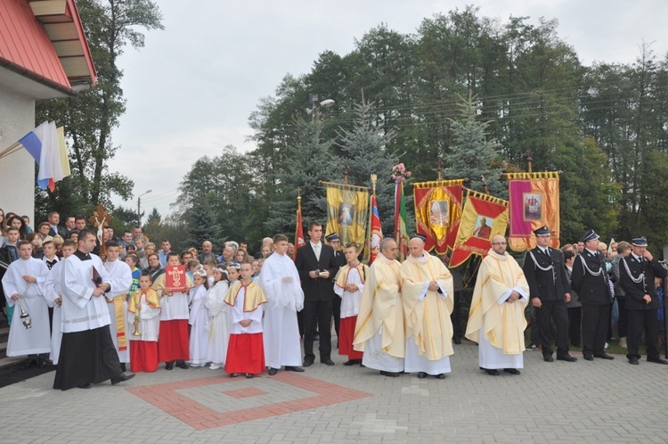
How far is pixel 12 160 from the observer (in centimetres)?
1488

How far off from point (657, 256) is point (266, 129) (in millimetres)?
28673

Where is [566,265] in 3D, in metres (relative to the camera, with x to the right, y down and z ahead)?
(4.49, 0.83, 11.80)

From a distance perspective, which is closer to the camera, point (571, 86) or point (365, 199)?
point (365, 199)

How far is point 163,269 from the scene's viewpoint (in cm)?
1013

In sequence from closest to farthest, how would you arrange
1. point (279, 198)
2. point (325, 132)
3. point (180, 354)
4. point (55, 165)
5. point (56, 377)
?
point (56, 377)
point (180, 354)
point (55, 165)
point (279, 198)
point (325, 132)

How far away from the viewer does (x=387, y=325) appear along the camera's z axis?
8.82 m

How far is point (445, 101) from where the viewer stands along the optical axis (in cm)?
3775

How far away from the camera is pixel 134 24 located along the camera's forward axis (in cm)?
3050

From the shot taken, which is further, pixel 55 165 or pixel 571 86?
pixel 571 86

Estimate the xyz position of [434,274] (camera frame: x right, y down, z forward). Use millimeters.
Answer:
(1479, 769, 9031)

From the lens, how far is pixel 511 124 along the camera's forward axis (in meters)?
37.9

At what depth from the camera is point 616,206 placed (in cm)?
3956

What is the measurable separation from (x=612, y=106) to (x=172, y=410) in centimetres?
4390

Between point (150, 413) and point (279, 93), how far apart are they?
45.5 metres

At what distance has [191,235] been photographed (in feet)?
93.5

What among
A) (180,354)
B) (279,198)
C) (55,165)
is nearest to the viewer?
(180,354)

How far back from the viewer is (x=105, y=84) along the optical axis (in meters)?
27.7

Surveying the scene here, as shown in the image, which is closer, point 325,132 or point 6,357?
point 6,357

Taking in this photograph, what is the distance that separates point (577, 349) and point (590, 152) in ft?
101

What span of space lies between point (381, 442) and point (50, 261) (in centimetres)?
700

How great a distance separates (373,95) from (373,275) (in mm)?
33434

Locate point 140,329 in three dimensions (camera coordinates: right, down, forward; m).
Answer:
(-2.98, 1.65, 9.41)
